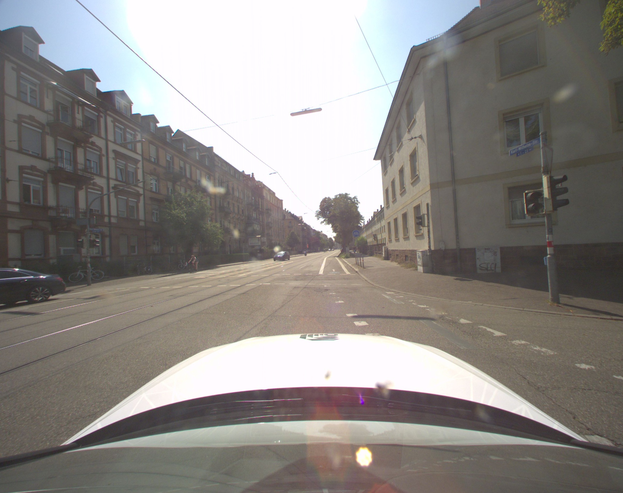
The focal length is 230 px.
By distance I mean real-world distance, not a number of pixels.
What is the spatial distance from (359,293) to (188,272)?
19.4m

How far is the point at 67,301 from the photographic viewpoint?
920cm

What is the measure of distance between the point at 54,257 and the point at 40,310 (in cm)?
1489

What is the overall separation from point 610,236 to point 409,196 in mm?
8255

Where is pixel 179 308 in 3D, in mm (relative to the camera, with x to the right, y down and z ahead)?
(-4127, 1875, 7038)

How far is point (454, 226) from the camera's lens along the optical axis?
10.4 m

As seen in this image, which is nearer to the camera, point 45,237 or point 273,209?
point 45,237

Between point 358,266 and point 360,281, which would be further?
point 358,266

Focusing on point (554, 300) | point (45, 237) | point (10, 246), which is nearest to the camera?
point (554, 300)

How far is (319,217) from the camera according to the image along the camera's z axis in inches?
1938

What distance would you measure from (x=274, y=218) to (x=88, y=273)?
6237cm

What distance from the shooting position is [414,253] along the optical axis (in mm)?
13693

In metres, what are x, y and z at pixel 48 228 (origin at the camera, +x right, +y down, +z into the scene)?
(-20.10, -1.22, 17.56)

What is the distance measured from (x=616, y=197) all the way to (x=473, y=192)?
163 inches

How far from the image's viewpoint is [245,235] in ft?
173

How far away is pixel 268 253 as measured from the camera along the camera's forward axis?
48.0 m

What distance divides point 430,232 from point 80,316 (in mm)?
13200

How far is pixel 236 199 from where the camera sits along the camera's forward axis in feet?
162

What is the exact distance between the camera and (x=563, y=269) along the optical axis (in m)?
8.69

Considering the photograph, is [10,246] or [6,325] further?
[10,246]

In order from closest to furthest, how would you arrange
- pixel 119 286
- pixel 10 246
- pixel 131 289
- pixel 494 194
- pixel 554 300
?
pixel 554 300, pixel 494 194, pixel 131 289, pixel 119 286, pixel 10 246

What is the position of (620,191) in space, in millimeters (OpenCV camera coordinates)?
(10446, -1810, 7994)

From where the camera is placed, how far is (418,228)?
44.0 feet
